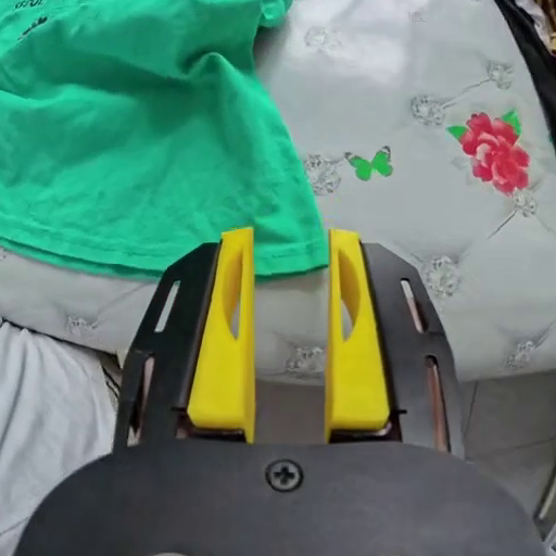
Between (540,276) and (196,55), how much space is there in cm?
33.9

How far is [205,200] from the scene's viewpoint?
0.681 feet

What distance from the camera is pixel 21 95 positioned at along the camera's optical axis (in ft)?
0.637

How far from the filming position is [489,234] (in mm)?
211

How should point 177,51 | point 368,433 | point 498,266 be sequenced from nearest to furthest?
point 368,433
point 177,51
point 498,266

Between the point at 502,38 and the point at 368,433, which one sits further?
the point at 502,38

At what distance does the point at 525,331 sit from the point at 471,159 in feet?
0.506

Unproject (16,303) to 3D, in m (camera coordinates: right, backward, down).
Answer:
(-0.232, -0.213, 0.030)

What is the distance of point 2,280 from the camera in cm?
20.9

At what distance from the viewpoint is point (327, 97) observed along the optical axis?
21.6cm

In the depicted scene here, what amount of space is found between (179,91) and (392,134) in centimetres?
17.5

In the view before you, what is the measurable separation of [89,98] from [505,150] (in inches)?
14.54

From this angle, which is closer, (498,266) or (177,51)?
(177,51)

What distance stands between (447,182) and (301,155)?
0.395ft

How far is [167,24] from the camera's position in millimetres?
158

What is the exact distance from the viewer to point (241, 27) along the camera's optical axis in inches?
6.91

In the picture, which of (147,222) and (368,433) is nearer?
(368,433)

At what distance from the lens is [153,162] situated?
208 mm

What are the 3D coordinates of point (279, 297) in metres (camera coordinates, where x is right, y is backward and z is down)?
(0.001, -0.210, 0.013)

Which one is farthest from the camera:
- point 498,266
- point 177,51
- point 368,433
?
point 498,266

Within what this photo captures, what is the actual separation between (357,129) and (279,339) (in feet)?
0.556

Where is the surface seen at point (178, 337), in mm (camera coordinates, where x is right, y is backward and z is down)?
(-26, -78, 16)

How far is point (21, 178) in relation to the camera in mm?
206
